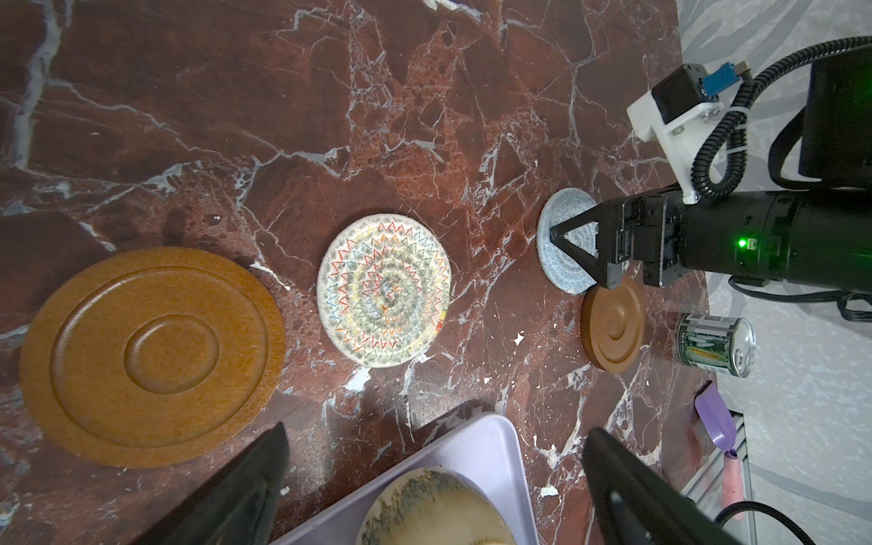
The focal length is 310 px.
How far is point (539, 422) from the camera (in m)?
0.312
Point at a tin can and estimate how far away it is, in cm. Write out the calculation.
Pixel: (715, 345)
Opposite edges: (713, 370), (718, 316)
Apparent size = sqrt((718 - 713)^2 + (370 - 316)^2) = 54 px
Physical size ≈ 7.0 cm
Distance = focal length * physical size / apparent size = 310 * 7.0 / 54 = 40.2 cm
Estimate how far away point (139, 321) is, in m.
0.160
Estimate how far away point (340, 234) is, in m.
0.211
